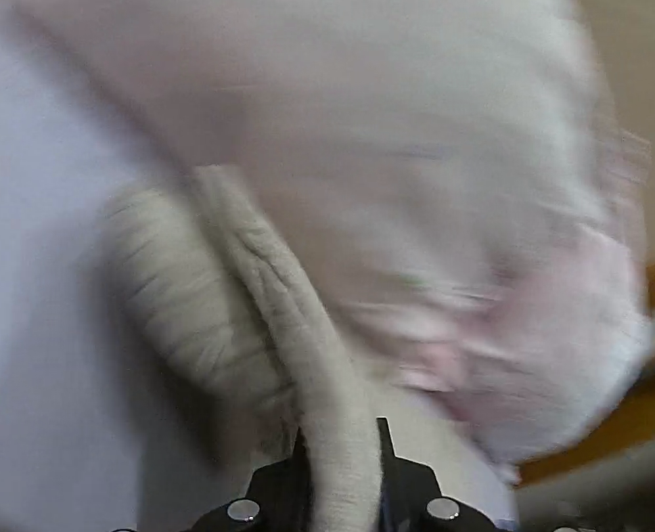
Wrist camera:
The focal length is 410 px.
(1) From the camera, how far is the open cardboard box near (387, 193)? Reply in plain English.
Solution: I don't see the open cardboard box anywhere in the frame.
(2) Between the pale pink pillow near (347, 133) and the surface at (442, 388), how far is it? Reply in plain English.
Solution: Close to 30.9 cm.
